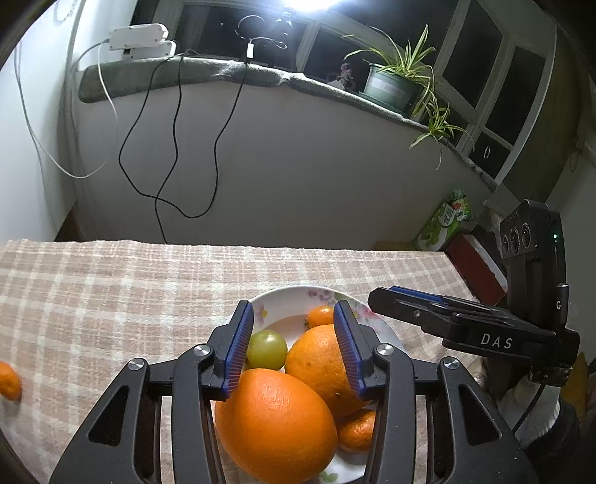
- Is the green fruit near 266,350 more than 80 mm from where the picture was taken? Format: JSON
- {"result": true}
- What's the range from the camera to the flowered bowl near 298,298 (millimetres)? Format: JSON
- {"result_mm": 207}
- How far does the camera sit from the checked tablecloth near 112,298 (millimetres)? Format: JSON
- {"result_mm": 167}
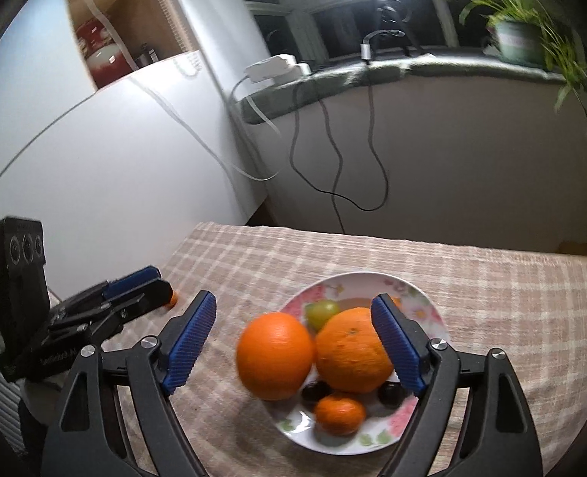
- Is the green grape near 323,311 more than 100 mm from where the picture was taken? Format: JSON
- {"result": true}
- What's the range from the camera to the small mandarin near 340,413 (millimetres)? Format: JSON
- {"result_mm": 132}
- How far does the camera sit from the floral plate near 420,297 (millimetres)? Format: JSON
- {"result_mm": 192}
